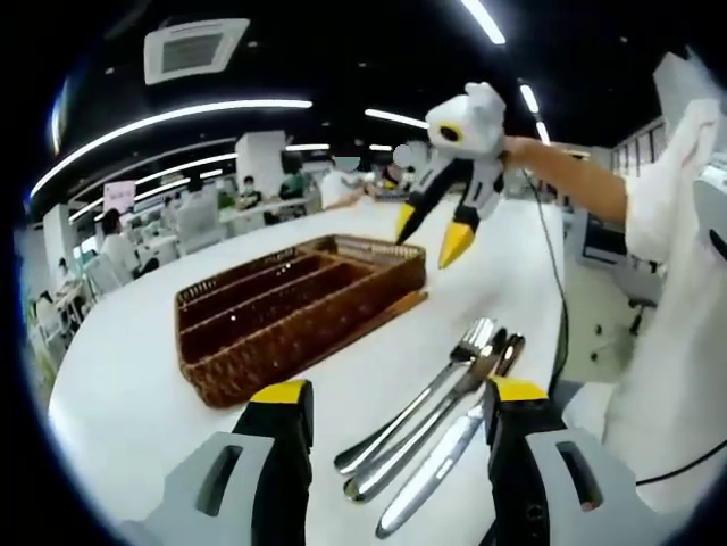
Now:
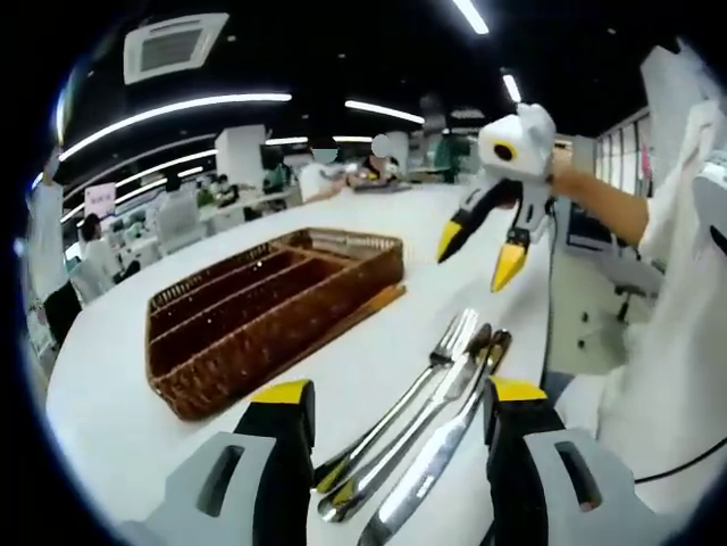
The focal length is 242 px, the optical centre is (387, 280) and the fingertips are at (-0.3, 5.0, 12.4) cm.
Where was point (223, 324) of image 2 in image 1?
[255, 320]
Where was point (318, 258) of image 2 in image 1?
[347, 263]
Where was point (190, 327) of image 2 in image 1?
[221, 320]
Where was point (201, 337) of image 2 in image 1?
[232, 331]
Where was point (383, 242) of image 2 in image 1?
[407, 251]
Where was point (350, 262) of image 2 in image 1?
[377, 268]
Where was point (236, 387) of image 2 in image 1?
[268, 377]
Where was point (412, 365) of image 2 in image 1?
[434, 363]
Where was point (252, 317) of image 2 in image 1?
[286, 314]
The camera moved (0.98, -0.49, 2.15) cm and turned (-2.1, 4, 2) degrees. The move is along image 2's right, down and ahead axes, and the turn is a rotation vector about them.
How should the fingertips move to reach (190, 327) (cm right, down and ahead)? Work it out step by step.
Match in image 1: (221, 320)
Lens distortion: too large to triangulate
Depth: about 19.0 cm
Right of the camera: about -21.2 cm
Down from the camera: about 5.0 cm
From the fingertips = (right, down, depth) - fingertips = (-21.2, 5.0, 19.0) - (-0.3, 5.0, 12.4) = (-20.9, 0.0, 6.6) cm
Between the fingers? no
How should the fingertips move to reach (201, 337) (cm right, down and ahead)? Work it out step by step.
Match in image 1: (232, 331)
Lens distortion: too large to triangulate
Depth: about 20.1 cm
Right of the camera: about -20.5 cm
Down from the camera: about 6.2 cm
From the fingertips = (right, down, depth) - fingertips = (-20.5, 6.2, 20.1) - (-0.3, 5.0, 12.4) = (-20.2, 1.2, 7.7) cm
Between the fingers? no
